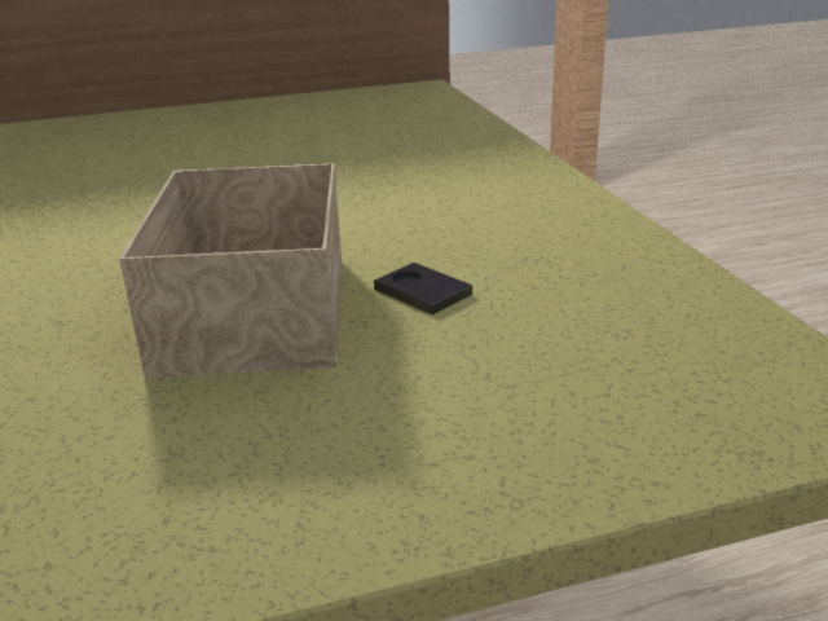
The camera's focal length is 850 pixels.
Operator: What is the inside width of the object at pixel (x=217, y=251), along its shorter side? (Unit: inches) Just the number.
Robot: 5
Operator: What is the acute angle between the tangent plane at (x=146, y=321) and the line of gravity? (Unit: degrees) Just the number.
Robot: 0
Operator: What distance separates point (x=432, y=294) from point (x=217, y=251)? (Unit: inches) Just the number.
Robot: 8
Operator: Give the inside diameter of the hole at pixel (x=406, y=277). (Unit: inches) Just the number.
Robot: 1
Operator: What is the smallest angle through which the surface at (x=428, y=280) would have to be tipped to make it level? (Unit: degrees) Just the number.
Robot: 0
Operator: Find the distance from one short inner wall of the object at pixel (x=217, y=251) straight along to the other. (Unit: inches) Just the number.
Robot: 6
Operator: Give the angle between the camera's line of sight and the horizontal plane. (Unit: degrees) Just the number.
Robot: 28
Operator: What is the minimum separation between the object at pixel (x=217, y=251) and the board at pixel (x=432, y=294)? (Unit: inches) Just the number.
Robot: 1
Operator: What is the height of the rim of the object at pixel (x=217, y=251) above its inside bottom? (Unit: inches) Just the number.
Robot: 3
